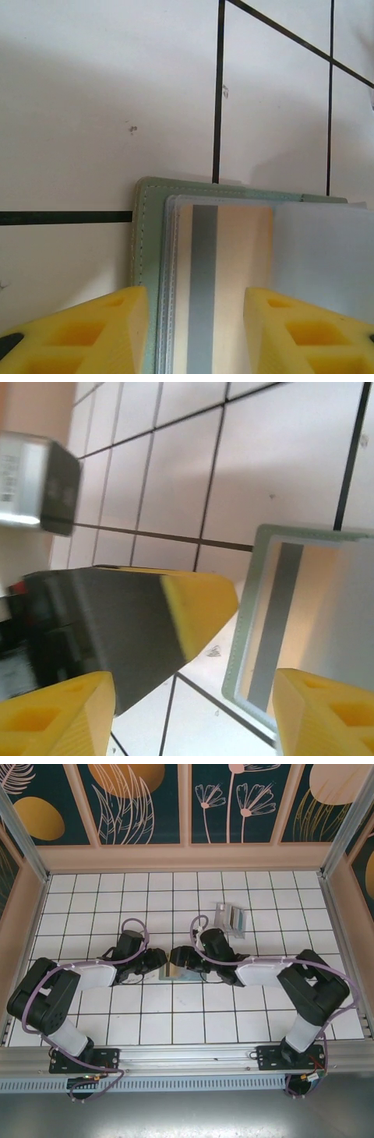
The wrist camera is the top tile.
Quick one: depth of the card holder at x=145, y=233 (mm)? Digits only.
110

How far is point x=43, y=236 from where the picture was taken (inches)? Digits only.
3.7

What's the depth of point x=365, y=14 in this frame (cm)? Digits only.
23.1

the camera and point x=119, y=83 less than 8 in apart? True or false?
true

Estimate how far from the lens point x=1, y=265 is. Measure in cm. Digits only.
8.6

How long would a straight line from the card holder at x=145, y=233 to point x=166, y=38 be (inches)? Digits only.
3.0

